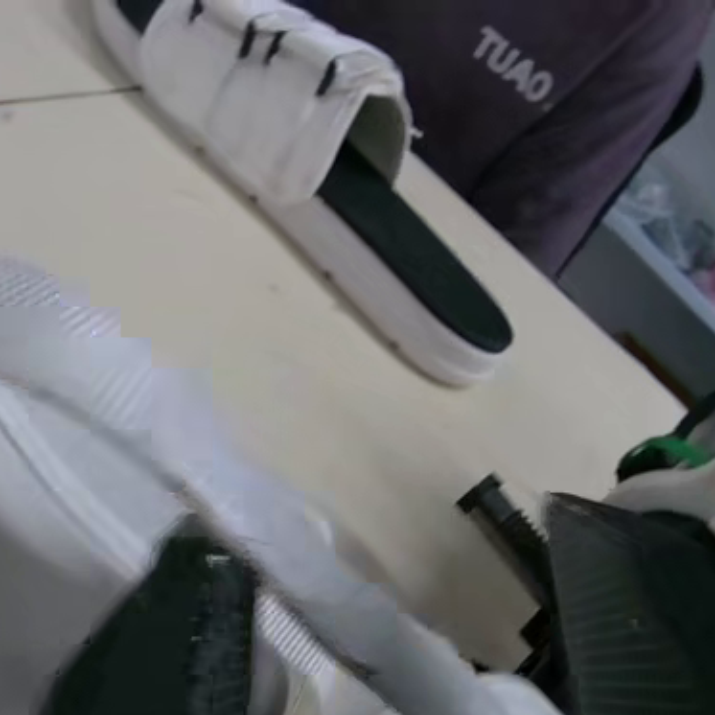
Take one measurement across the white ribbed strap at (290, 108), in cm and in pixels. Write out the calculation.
True size ~ 13.9 cm
Edges: (143, 35), (401, 163)
Size in pixels = sqrt((401 - 143)**2 + (163 - 35)**2) = 288 px
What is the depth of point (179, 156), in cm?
34.6
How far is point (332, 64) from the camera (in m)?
0.32
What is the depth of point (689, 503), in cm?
20.5
